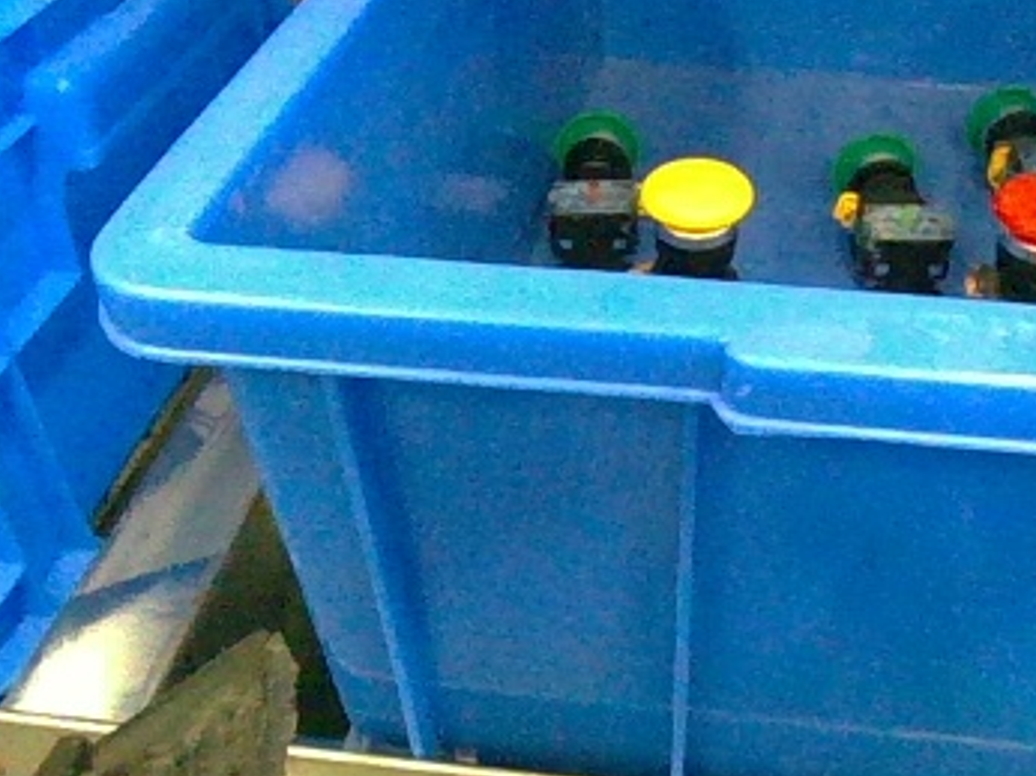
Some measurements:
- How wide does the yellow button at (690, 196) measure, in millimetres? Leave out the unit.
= 41
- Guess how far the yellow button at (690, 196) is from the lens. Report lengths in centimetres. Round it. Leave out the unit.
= 44
